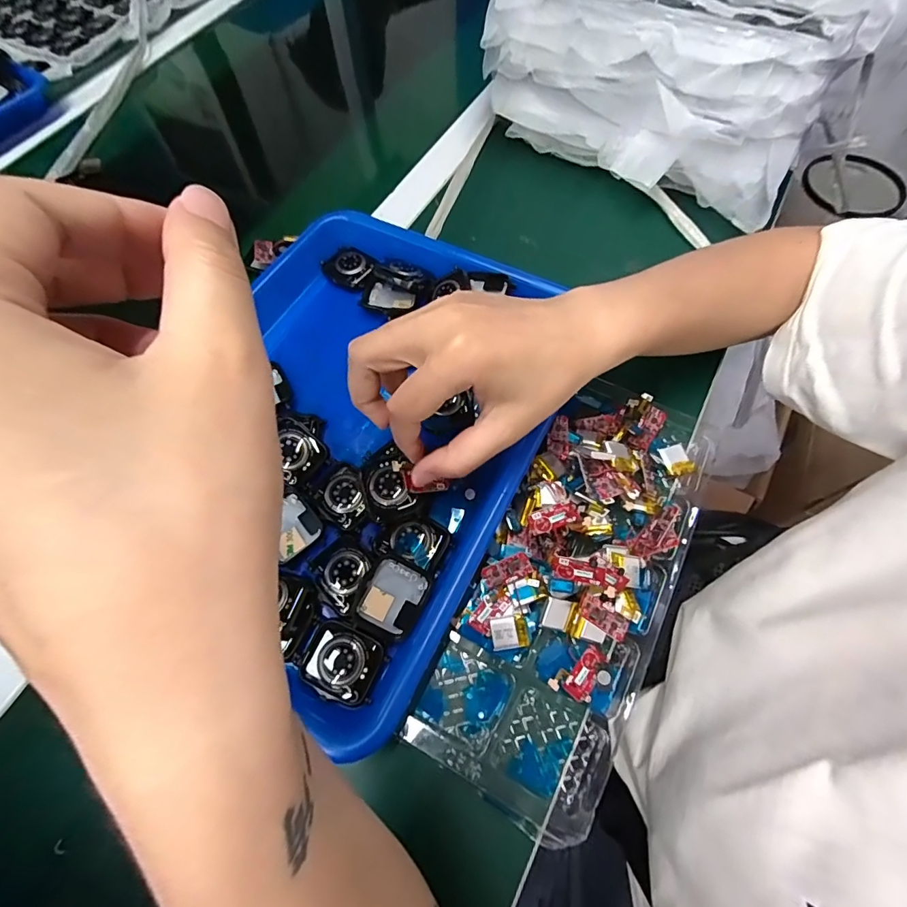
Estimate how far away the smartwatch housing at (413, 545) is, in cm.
27.8
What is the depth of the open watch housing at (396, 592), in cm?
26.4
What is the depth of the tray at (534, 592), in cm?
28.0
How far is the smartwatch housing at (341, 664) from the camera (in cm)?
25.1
